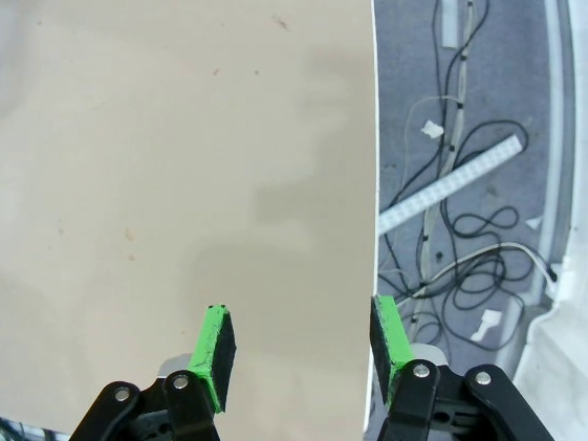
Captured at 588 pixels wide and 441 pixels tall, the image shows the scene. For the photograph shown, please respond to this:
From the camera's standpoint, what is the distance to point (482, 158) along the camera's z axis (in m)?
1.054

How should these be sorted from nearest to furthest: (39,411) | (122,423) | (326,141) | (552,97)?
(122,423) < (326,141) < (39,411) < (552,97)

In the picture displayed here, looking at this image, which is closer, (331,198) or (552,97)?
(331,198)

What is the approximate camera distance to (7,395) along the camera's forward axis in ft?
1.421

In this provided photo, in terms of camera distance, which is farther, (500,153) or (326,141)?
(500,153)

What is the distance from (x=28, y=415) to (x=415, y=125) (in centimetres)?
115.0

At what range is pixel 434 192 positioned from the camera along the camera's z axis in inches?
43.03

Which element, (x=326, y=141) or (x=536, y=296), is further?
(x=536, y=296)

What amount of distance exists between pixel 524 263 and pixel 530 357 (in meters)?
0.425

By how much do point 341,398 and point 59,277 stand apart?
0.328 metres

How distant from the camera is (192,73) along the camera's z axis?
30.8 centimetres

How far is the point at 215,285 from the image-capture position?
0.337m

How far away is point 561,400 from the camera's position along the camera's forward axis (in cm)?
101.1

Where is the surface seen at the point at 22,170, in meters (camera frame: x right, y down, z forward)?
(-0.305, -0.061, 0.353)

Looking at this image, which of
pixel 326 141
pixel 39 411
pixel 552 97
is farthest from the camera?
pixel 552 97

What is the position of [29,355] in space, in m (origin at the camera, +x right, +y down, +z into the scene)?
(-0.353, 0.176, 0.402)

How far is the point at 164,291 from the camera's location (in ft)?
1.138

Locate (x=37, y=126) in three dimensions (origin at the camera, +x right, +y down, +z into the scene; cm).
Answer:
(-27.7, -10.6, 34.1)

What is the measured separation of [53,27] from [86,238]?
23.5 centimetres

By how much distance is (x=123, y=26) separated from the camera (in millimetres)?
309

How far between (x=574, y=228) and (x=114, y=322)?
131.1cm

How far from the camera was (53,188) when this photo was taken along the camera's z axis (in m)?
0.349

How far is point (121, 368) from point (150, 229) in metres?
0.169
